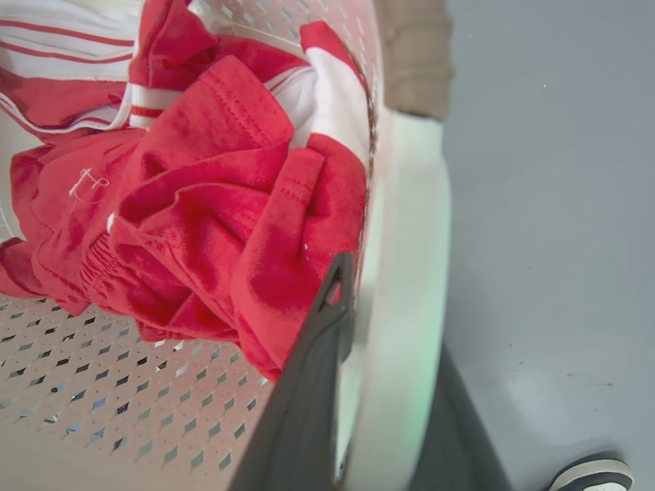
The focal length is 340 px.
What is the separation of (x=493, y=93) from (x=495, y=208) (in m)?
0.141

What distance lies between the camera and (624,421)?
1.560ft

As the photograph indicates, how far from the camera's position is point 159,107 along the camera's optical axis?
201 millimetres

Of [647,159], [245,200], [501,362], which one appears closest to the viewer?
[245,200]

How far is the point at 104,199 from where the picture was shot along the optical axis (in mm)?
211

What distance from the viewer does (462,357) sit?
0.490m

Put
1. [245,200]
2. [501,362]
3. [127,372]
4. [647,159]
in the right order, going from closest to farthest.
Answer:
1. [245,200]
2. [127,372]
3. [647,159]
4. [501,362]

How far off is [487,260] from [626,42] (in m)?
0.300

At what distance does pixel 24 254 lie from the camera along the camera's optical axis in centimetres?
23.9

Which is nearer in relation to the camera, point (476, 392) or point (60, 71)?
point (60, 71)

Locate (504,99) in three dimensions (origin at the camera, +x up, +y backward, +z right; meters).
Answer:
(0.176, -0.383, 0.212)

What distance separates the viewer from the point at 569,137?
38.3 cm

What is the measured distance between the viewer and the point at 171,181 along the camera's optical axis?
18.1cm

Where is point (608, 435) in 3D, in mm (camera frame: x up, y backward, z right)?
(-308, -489, 451)

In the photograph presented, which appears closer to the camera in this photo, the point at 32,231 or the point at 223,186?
the point at 223,186

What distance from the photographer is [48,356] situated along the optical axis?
228 millimetres

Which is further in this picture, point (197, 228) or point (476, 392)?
point (476, 392)

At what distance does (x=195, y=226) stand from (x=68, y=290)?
110 mm

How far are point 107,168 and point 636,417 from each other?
2.417ft

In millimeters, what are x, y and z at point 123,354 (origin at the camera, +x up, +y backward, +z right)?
(-71, -232, -133)

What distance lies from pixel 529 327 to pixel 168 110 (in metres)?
0.501

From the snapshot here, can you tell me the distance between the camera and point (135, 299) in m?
0.205

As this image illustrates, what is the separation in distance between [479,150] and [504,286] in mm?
191
